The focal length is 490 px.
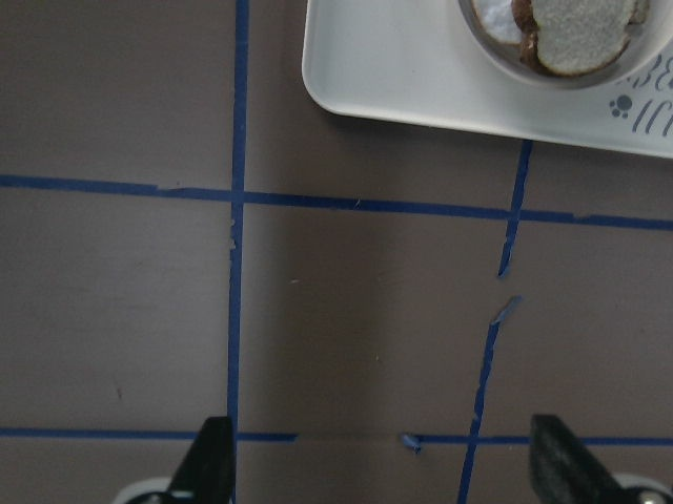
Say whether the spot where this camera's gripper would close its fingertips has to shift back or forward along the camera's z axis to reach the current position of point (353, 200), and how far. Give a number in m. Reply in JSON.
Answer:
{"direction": "forward", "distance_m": 0.289}

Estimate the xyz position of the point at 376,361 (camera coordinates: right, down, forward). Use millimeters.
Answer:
(37, 113, 497)

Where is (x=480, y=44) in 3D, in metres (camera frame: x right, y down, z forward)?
(0.107, -0.159, 0.373)

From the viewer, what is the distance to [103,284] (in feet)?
1.50

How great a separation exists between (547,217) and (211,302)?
1.080 ft

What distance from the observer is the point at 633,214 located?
46.5cm

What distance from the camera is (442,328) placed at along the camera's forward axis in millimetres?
488

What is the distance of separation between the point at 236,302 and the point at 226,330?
0.100 ft

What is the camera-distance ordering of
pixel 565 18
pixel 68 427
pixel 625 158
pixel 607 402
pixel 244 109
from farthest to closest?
pixel 607 402 → pixel 68 427 → pixel 625 158 → pixel 244 109 → pixel 565 18

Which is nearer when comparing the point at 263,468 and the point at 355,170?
the point at 355,170

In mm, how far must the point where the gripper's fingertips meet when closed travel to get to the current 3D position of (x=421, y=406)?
378

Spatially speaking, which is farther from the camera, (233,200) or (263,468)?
(263,468)

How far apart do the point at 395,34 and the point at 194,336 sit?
33.6 cm

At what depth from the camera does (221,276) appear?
0.46 meters

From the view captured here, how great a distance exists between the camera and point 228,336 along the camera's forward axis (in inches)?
18.90

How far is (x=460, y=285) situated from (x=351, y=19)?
0.852 ft

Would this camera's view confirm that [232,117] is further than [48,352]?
No

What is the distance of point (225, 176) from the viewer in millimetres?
437

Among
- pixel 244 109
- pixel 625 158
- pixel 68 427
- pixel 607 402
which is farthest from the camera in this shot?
pixel 607 402

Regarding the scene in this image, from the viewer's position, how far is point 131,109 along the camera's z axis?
1.366 ft

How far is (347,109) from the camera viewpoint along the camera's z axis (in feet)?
1.38

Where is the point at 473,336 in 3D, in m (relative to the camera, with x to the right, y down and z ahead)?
(0.134, 0.087, 0.492)

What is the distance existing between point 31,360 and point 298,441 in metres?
0.28

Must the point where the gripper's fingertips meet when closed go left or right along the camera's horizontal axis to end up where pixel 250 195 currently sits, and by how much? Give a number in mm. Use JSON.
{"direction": "left", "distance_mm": 94}

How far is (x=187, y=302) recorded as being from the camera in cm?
46.8

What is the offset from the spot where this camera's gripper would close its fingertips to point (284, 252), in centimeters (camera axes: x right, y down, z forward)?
(-6.5, -5.7, 30.0)

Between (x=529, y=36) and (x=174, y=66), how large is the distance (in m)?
0.28
